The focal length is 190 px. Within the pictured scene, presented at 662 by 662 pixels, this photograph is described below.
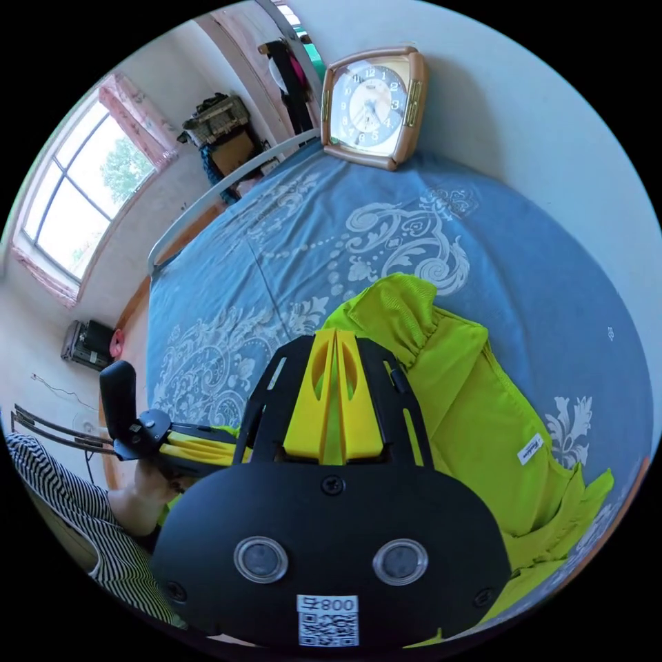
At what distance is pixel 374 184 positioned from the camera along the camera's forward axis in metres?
0.434

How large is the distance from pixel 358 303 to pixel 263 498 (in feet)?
0.760

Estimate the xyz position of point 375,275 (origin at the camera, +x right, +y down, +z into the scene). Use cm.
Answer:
(7.3, -11.1, 33.1)

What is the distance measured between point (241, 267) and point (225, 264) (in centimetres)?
9.5

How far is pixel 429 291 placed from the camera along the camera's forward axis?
24.4cm

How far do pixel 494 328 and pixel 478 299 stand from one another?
0.053m

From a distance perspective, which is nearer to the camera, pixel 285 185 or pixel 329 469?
pixel 329 469

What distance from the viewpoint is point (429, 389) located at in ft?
0.741

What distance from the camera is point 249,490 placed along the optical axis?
4.2 centimetres

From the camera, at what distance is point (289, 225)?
0.475 m

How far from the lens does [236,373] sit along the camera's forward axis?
36.1cm

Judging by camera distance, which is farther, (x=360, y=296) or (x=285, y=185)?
(x=285, y=185)

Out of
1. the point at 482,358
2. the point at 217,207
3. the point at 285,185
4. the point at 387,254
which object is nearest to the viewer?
the point at 482,358

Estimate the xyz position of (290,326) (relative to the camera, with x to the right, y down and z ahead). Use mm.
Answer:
(-80, -22, 354)

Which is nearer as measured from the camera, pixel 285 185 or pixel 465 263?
pixel 465 263

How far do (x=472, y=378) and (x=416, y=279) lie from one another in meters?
0.156

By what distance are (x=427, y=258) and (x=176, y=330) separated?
697mm

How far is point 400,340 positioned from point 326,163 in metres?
0.756

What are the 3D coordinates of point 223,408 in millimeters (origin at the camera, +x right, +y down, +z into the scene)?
(-223, 142, 342)

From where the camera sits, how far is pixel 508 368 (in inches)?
8.28

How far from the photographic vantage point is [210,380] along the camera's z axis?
378 mm

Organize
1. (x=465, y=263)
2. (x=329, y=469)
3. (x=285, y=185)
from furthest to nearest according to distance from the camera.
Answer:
1. (x=285, y=185)
2. (x=465, y=263)
3. (x=329, y=469)

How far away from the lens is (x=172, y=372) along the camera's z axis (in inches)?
17.25
